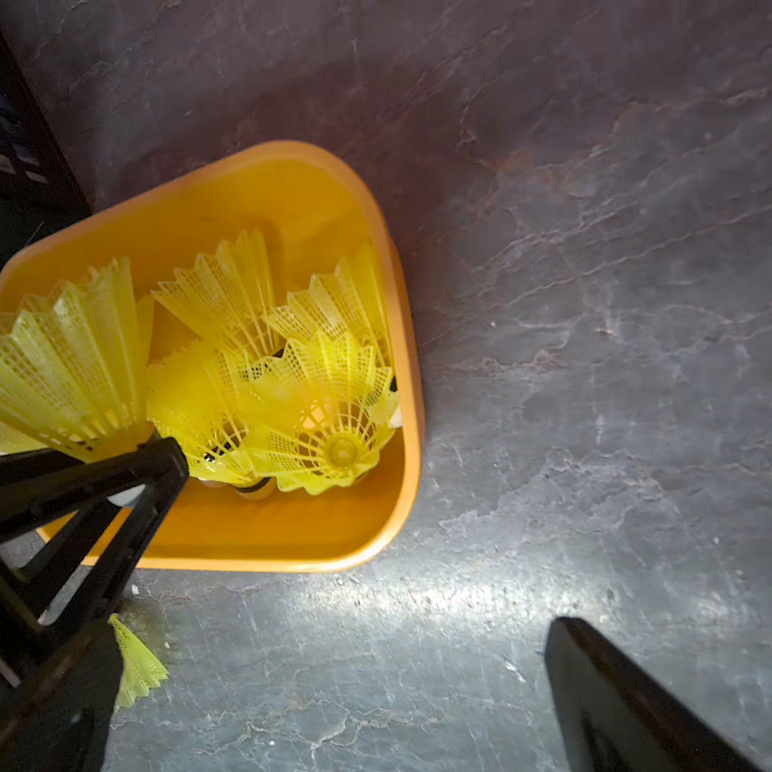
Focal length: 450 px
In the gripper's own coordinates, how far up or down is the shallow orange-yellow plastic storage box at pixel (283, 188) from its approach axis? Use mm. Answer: Up by 74 millimetres
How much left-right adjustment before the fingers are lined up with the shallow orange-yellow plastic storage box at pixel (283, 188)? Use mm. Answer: Left by 23 millimetres
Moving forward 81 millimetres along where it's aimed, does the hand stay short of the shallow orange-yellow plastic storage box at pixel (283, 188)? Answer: Yes
